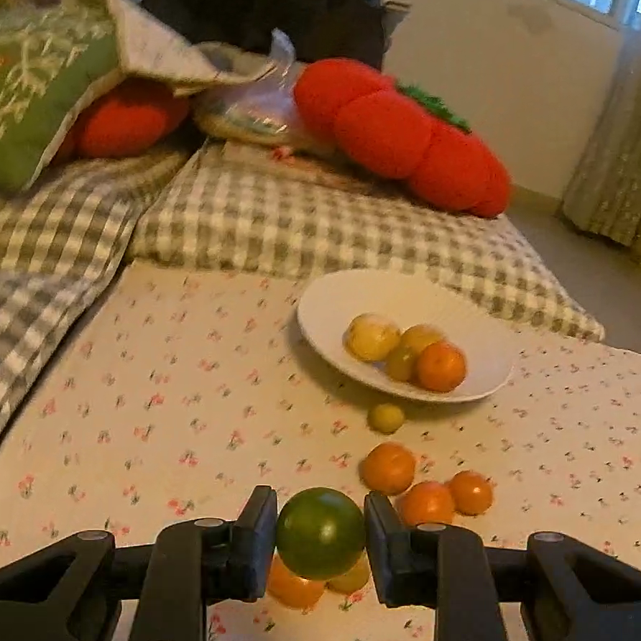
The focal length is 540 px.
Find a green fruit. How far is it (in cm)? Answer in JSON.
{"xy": [320, 533], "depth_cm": 14.0}
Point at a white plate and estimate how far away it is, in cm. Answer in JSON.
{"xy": [333, 300], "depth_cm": 53.2}
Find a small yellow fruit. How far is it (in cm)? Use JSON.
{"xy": [384, 417], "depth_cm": 43.5}
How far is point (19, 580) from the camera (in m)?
0.08
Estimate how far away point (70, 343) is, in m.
0.46
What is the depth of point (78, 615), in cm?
7.0
